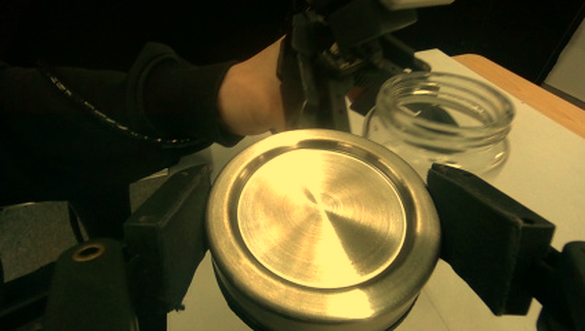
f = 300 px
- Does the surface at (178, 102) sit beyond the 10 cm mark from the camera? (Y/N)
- Y
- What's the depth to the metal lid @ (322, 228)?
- It's roughly 8.0 cm from the lens.
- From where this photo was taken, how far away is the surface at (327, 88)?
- It's about 17.2 cm away.
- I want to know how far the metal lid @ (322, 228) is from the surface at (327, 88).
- Approximately 11.1 cm.
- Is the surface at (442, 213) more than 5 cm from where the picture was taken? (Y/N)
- Y
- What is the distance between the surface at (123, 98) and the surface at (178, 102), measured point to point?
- 5.3 cm or so.
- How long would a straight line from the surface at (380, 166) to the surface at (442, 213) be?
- They're about 2.2 cm apart.
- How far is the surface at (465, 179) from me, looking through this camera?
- Maybe 8.2 cm.
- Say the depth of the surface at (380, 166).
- 9.2 cm.
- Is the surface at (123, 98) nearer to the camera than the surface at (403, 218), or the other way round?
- The surface at (403, 218), I think.
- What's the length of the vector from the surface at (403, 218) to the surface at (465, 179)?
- About 2.0 cm, straight-line.
